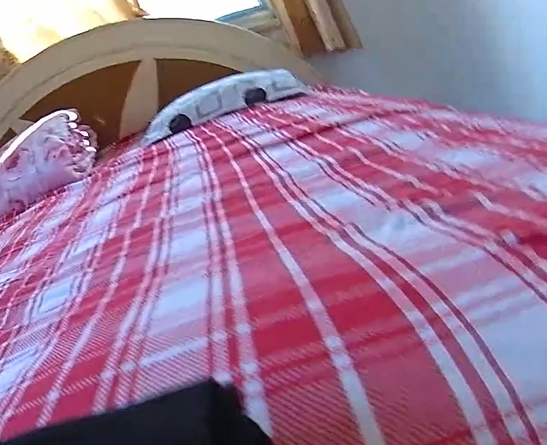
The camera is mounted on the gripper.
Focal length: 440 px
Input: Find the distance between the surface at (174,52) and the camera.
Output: About 1738 mm.
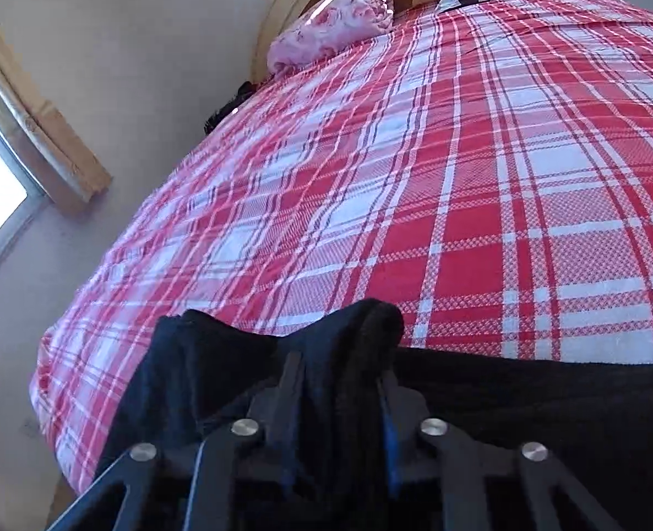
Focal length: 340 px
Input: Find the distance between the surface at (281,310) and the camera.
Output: About 231 mm.
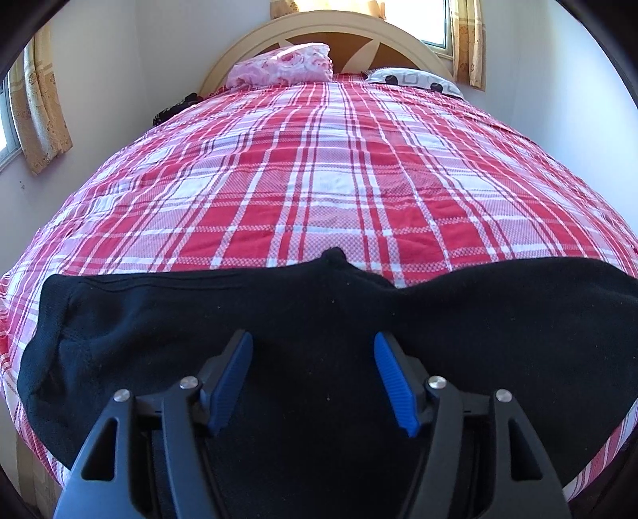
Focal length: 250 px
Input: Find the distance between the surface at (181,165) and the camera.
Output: About 306 mm.
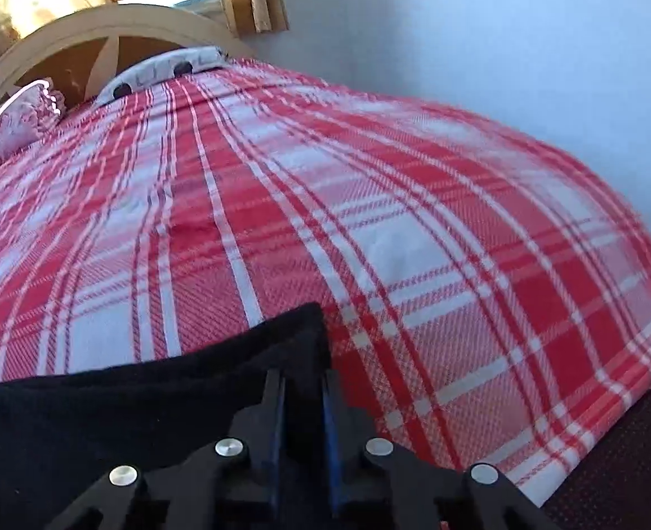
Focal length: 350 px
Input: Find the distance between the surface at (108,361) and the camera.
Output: About 139 mm.
